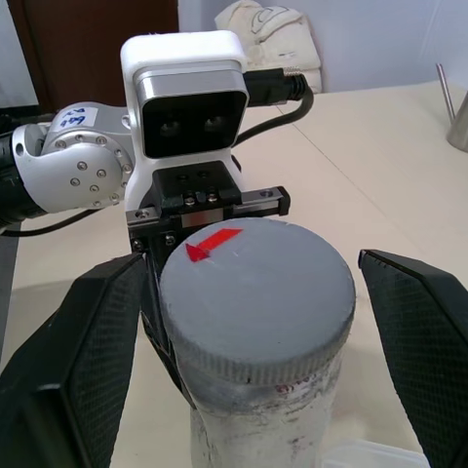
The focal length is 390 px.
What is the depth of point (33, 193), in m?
0.240
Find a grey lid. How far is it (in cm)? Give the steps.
Position in the image: (257, 312)
Edges: (161, 301), (354, 301)
Size in pixels = 354 - 161 = 193 px
True size ≈ 4.5 cm
Depth = focal length × true size / size in pixels = 390 × 4.5 / 193 = 9.1 cm
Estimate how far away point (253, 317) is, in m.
0.085
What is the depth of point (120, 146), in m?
0.234
